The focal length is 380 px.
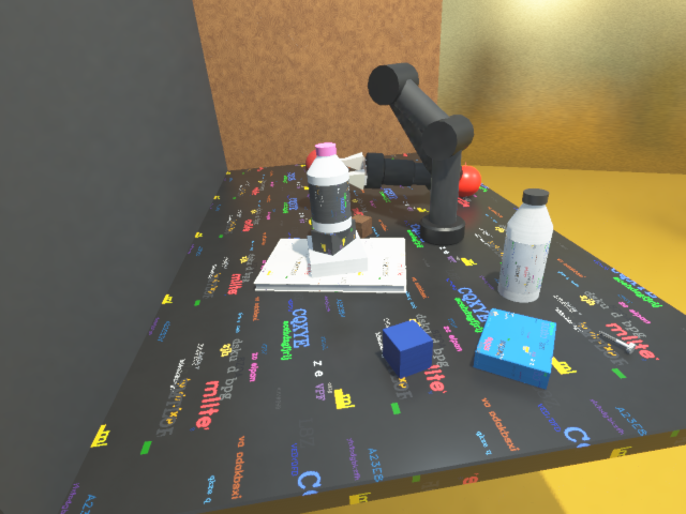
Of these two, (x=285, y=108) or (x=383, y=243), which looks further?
(x=285, y=108)

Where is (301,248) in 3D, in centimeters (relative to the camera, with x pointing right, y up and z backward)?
(-7.5, 1.5, -69.7)

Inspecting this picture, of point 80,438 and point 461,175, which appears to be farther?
point 461,175

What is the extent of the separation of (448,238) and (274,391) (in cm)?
42.0

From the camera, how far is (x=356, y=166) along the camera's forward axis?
2.916ft

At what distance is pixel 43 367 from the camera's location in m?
0.32

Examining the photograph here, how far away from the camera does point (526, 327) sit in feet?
1.49

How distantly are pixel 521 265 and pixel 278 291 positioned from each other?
0.35 m

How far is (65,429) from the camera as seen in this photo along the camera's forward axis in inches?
13.48

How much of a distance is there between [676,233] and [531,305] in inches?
89.08

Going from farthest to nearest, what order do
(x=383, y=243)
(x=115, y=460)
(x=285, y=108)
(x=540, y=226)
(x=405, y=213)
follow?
(x=285, y=108)
(x=405, y=213)
(x=383, y=243)
(x=540, y=226)
(x=115, y=460)

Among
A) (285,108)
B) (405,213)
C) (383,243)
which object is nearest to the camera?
(383,243)

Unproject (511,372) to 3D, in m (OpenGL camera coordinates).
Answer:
(0.182, -0.124, -0.411)

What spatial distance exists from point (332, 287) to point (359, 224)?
0.19m

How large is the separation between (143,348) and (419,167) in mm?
629

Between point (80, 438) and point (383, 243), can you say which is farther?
point (383, 243)

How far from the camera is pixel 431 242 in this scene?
2.314ft

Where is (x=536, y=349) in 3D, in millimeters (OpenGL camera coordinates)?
(212, -102, -419)

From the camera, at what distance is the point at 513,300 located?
1.769ft

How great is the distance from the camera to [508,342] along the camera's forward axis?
0.43 metres

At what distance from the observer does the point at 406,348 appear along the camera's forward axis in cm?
41.0

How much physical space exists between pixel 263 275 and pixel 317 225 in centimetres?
12.2

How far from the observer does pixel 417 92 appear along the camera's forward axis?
0.64 meters
